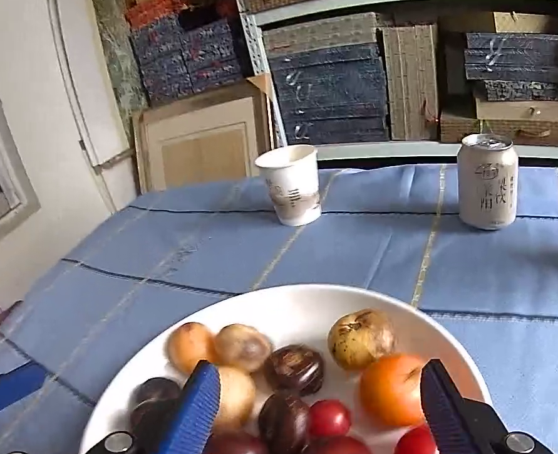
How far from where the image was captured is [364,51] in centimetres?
114.3

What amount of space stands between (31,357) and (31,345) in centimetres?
2.5

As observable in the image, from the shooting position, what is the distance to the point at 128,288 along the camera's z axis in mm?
440

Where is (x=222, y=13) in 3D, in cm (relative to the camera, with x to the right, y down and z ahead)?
(-25.1, -87.5, 140.1)

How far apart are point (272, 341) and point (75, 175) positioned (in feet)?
4.576

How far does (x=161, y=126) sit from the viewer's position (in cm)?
147.3

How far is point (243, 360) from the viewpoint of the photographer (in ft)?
0.808

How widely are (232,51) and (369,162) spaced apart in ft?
2.195

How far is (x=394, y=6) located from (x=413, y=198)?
1.014m

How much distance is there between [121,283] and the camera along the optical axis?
458 mm

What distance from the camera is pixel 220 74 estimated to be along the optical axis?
1.430 meters

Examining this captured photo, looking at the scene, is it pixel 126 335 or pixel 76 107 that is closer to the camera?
pixel 126 335

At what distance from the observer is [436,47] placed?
42.04 inches

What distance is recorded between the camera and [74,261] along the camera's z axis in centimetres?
54.1

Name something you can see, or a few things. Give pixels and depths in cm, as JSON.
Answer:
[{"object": "plate", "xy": [451, 342], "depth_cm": 21.3}, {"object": "blue cloth", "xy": [538, 268], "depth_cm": 29.1}]

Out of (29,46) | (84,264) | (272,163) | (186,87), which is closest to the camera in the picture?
(272,163)

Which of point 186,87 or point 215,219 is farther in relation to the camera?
point 186,87

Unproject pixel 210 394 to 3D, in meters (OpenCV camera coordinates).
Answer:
(-0.022, 0.051, 0.109)
